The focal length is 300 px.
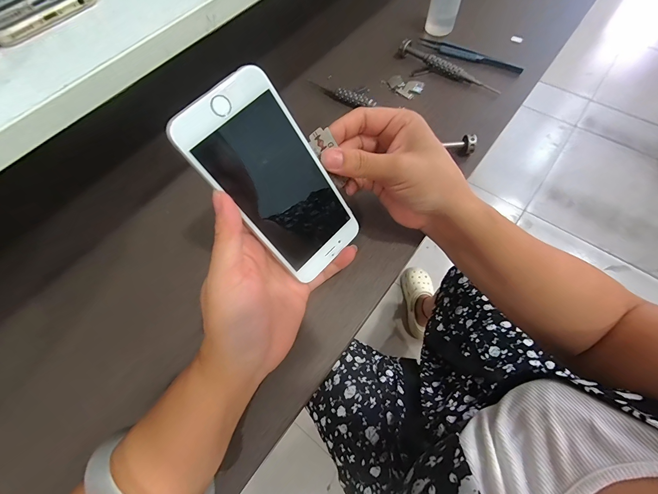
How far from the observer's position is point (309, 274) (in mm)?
226

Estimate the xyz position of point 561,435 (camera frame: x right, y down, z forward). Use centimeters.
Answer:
(16.0, 13.0, 20.5)

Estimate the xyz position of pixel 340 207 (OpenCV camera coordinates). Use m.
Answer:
(0.009, -0.030, 0.225)

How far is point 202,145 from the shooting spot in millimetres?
166

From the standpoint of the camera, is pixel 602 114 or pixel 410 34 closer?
pixel 410 34

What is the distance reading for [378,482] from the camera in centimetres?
41.8

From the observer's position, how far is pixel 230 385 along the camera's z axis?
171 millimetres

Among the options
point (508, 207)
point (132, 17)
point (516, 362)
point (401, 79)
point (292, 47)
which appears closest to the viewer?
point (132, 17)

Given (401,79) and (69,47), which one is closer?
(69,47)

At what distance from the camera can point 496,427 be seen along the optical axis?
0.760 feet

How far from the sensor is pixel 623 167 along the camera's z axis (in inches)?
50.83

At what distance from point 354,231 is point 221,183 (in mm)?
107

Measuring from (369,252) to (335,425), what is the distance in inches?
13.56

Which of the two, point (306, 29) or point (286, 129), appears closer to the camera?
point (286, 129)

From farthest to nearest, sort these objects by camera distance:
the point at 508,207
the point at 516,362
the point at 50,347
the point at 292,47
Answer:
the point at 508,207 → the point at 292,47 → the point at 516,362 → the point at 50,347

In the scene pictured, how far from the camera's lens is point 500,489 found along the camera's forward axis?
0.647 feet

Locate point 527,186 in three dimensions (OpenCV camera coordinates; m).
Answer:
(0.879, -0.270, 1.320)

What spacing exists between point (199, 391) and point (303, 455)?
981mm

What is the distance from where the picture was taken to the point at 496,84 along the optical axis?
34.6cm

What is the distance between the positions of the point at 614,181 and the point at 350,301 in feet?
5.41

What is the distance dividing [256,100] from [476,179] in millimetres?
1384

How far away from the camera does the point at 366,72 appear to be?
360mm

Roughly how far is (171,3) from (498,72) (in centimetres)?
34.1
